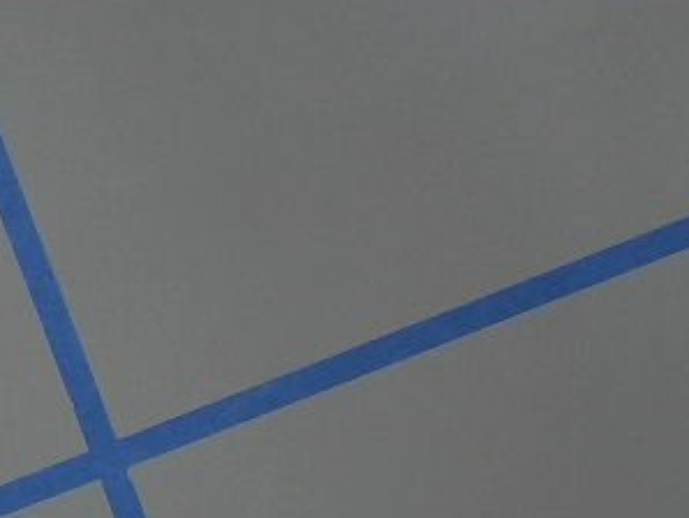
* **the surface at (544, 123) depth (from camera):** 369 mm
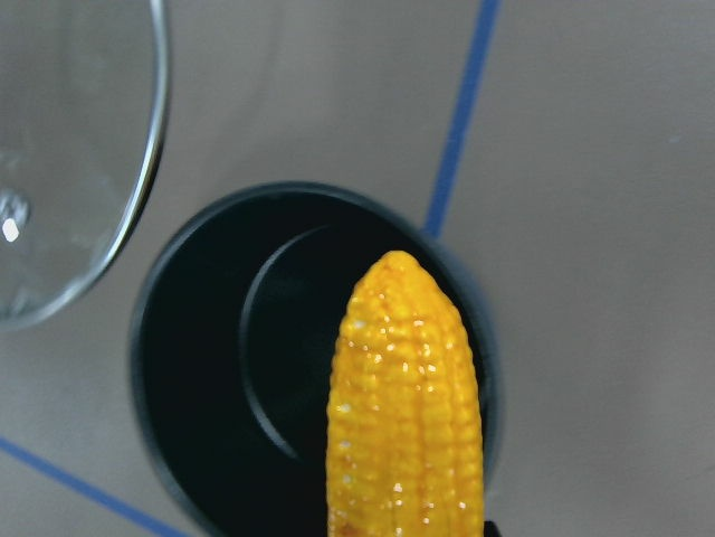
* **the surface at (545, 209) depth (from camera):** 268 mm
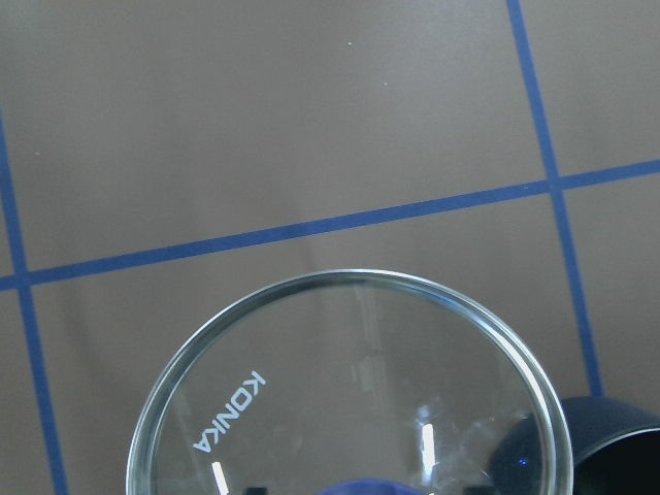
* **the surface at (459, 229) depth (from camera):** 362 mm
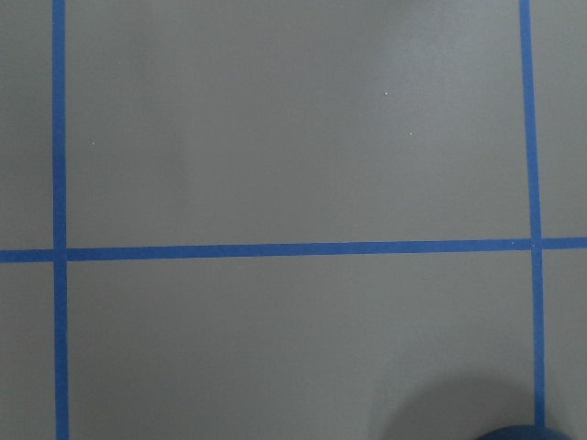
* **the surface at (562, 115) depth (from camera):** 379 mm
